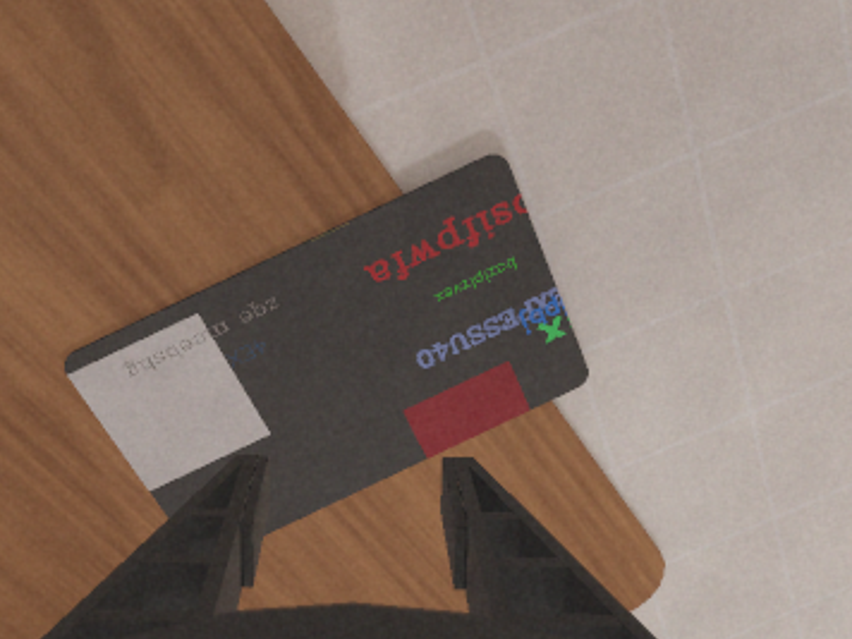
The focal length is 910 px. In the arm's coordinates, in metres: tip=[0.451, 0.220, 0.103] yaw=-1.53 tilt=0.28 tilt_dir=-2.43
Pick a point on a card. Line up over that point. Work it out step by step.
Card: at (343, 350)
Going straight down, the gripper lands at: (331, 387)
Error right in the picture ≈ 0.002 m
Error up in the picture ≈ 0.008 m
Picture right, in the arm's axes = (cos(yaw), sin(yaw)) = (cos(-1.53), sin(-1.53)) = (0.041, -0.999)
Picture up, in the arm's axes = (-sin(yaw), cos(yaw)) = (0.999, 0.041)
Move = error right × picture right + error up × picture up = 0.002 × (0.041, -0.999) + 0.008 × (0.999, 0.041) = (0.008, -0.002) m
Goal = tip + move = (0.451, 0.220) + (0.008, -0.002) = (0.459, 0.218) m
Distance to move = √(0.008² + (-0.002)²) = 0.008 m
Lined up before the move (within 0.02 m)? 0.008 < 0.02, so yes
